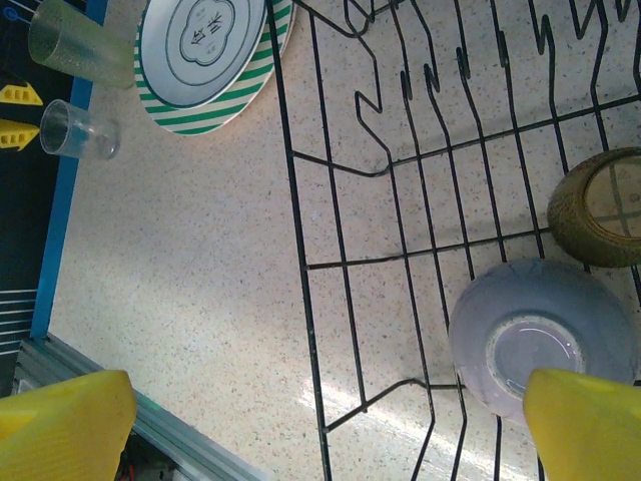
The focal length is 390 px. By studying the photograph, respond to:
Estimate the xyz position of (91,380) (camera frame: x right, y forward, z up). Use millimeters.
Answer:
(-49, 83, -29)

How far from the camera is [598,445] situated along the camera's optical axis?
0.070m

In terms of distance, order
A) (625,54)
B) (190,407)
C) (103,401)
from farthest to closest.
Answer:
(190,407) → (625,54) → (103,401)

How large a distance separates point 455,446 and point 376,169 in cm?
25.2

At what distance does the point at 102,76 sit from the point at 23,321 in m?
0.459

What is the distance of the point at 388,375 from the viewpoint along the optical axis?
0.358 meters

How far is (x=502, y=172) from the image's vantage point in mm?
318

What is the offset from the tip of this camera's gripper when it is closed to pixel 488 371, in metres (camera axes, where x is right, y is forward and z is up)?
(0.099, 0.143, -0.042)

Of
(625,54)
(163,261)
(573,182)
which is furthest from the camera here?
(163,261)

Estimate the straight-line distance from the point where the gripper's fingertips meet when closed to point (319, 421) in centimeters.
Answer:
18.6

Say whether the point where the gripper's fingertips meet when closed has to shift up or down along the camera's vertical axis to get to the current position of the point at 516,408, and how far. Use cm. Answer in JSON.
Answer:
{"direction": "down", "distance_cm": 6.5}

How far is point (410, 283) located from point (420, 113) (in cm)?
15.4

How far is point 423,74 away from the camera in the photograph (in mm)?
355

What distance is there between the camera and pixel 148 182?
538mm

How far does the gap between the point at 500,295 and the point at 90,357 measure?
590 mm

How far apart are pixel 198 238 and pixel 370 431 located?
29.4 centimetres

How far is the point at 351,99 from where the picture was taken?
39.0cm

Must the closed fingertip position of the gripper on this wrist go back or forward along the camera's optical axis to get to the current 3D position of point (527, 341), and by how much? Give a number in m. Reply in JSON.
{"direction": "forward", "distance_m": 0.131}

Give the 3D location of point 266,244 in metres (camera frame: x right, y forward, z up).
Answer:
(-0.061, 0.433, 0.001)

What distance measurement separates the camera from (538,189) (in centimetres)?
30.5

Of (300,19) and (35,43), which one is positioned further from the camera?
(35,43)

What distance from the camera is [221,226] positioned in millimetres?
467

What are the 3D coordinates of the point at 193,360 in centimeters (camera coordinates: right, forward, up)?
(-15.7, 47.9, -14.2)

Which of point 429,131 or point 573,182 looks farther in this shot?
point 429,131

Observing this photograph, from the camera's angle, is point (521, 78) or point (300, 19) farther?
point (300, 19)

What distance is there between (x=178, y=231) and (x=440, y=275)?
1.093 feet

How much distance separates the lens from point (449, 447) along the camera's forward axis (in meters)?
0.328
